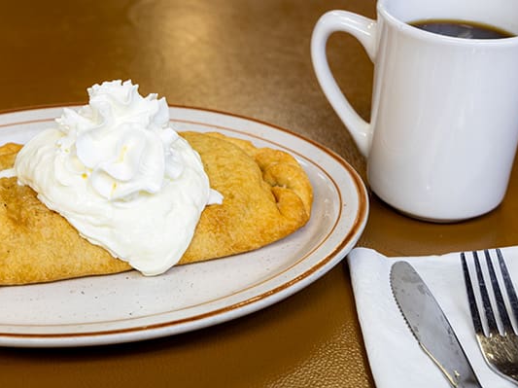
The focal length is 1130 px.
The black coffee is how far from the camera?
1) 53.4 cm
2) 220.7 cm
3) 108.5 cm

1

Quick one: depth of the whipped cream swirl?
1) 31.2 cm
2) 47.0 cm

2

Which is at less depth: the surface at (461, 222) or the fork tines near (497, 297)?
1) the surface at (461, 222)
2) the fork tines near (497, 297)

2

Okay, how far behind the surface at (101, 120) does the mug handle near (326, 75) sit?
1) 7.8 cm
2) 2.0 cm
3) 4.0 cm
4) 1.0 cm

1

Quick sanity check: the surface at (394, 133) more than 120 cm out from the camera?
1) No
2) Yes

1

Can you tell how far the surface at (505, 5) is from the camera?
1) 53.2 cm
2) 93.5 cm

1

